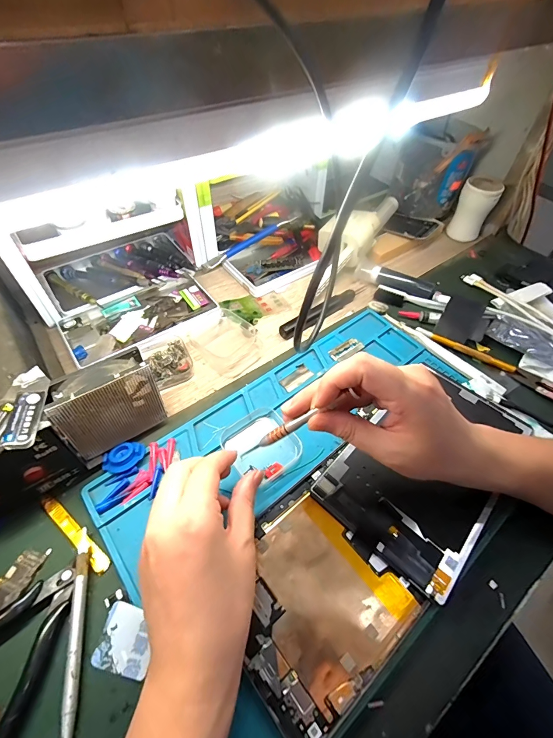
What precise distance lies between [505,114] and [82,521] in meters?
0.724

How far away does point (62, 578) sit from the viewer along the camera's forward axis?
0.257m

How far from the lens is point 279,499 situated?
0.296 metres

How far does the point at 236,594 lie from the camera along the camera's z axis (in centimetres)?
20.1

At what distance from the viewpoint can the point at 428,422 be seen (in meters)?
0.218

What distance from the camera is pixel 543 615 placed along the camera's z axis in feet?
2.948

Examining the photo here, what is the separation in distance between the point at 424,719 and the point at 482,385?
0.943ft

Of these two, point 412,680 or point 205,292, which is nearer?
point 412,680

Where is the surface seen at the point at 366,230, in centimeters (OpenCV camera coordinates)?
(12.2, -18.8, 46.8)

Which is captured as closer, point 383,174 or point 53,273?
point 53,273

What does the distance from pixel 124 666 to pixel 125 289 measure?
1.273ft

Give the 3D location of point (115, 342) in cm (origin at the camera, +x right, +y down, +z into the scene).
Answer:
(-19.1, -3.2, 41.0)

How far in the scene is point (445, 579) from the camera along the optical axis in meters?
0.257

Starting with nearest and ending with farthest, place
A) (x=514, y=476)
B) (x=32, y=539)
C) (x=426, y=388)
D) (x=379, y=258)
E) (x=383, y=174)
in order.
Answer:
(x=426, y=388)
(x=514, y=476)
(x=32, y=539)
(x=379, y=258)
(x=383, y=174)

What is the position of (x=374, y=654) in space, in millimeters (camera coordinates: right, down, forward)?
(66, 192, 234)

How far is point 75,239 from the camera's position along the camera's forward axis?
389 millimetres

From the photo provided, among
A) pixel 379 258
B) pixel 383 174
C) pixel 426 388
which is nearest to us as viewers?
pixel 426 388

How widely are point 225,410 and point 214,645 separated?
0.658ft

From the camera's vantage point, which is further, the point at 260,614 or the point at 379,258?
the point at 379,258

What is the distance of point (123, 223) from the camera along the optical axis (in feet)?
1.363

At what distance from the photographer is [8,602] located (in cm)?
24.9

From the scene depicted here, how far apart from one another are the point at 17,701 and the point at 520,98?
78.9cm

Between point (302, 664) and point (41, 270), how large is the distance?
1.703 feet
